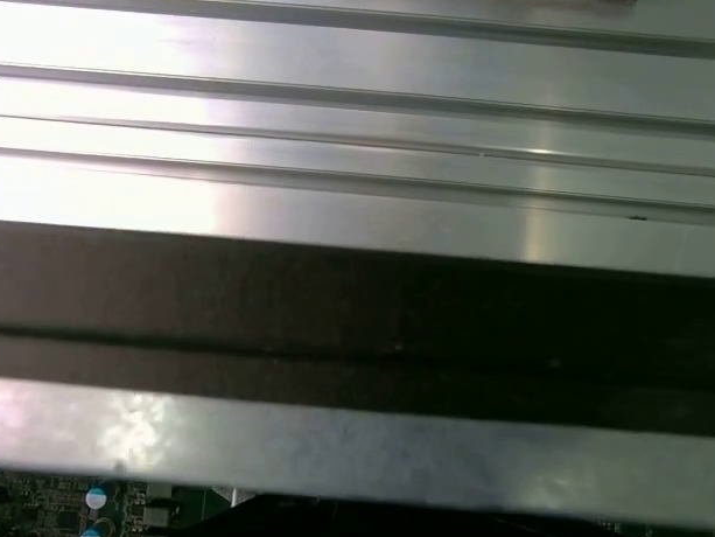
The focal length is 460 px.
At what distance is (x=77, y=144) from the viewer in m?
0.21

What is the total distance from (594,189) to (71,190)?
0.24 m

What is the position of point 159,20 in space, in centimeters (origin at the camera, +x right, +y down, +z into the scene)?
(-9.4, -11.7, 21.8)

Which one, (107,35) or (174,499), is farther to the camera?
(107,35)

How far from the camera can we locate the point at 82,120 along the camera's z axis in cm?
21.5

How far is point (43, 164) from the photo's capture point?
21.3 cm

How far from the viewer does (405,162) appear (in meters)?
0.21

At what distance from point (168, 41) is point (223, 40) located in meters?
0.03

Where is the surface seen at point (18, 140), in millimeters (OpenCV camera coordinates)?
(-158, -60, 214)

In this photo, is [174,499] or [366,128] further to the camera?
[366,128]

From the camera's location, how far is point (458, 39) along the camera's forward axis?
217 mm

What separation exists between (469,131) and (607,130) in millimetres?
64

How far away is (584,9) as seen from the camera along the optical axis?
0.713 feet

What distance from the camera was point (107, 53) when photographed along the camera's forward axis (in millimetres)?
217

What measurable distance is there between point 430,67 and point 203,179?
0.12m

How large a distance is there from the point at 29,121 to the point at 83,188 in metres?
0.04

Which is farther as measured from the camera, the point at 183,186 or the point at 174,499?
the point at 183,186

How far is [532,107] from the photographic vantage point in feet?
0.70

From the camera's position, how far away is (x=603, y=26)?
216mm

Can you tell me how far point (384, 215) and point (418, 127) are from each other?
4.4 centimetres

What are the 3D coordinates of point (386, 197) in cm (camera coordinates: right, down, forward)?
(1.4, -3.3, 21.5)
